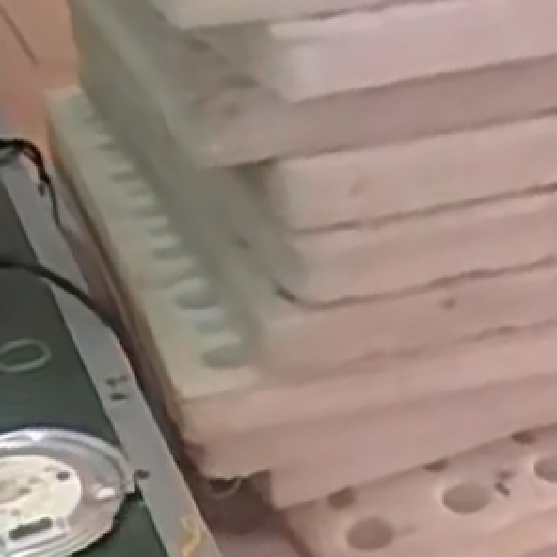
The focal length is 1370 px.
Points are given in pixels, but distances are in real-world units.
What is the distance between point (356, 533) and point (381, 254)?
0.188 meters

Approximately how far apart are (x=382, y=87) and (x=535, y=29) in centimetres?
7.9

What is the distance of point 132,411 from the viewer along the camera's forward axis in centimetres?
64.0

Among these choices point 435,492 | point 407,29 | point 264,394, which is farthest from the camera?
point 435,492

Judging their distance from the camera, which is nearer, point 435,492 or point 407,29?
point 407,29

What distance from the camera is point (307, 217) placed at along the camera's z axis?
0.689m

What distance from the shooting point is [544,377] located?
0.768 m

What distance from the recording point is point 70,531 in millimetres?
548

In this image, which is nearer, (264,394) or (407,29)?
(407,29)

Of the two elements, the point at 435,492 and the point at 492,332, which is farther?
the point at 435,492

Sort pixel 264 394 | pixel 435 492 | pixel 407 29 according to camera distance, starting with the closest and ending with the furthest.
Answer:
pixel 407 29 < pixel 264 394 < pixel 435 492

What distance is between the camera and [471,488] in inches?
31.99

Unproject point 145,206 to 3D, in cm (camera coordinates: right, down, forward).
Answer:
(-9.1, -5.0, 93.8)

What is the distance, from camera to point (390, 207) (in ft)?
2.272

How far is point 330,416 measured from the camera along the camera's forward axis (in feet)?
2.429

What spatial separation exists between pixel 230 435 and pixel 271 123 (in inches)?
6.75

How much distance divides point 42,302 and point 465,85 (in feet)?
0.806

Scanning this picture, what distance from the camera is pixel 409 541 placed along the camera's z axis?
0.779m

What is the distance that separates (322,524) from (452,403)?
0.376ft

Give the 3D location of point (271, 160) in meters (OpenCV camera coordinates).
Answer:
(-0.003, -0.057, 0.675)

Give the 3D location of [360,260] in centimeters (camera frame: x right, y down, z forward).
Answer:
(4.1, -0.9, 69.8)

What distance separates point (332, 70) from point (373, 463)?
9.97 inches

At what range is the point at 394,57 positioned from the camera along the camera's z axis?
655 millimetres
